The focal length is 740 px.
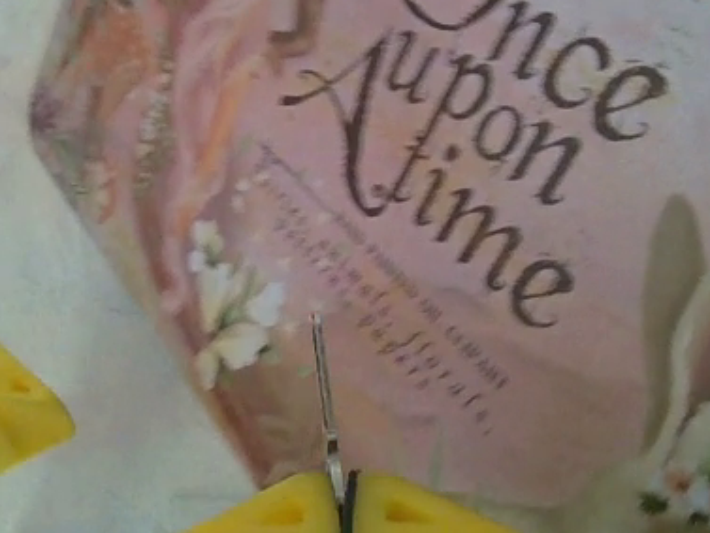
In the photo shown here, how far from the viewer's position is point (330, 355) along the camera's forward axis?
0.136 metres

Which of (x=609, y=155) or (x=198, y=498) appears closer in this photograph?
(x=609, y=155)

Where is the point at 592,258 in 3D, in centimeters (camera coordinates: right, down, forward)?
(3.2, -0.1, 10.1)

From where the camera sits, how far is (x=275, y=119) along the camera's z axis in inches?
5.83

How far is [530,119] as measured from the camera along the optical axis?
0.351 feet

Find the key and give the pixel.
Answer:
[326, 398]

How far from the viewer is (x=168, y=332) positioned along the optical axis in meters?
0.175

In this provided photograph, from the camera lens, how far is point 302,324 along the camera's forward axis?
142 mm

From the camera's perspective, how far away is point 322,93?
0.451 ft

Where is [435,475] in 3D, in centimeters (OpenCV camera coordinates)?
(1.3, 3.3, 11.9)

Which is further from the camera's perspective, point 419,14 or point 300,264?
point 300,264

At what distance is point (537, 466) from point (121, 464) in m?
0.296

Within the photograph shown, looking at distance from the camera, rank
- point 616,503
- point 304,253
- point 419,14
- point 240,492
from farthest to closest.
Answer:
point 240,492 > point 304,253 > point 419,14 > point 616,503

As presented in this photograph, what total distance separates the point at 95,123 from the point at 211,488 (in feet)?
0.556

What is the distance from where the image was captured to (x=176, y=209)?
0.174 m

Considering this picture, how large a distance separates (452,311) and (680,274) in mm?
35

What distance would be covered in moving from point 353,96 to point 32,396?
0.422 feet

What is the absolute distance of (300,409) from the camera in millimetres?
142
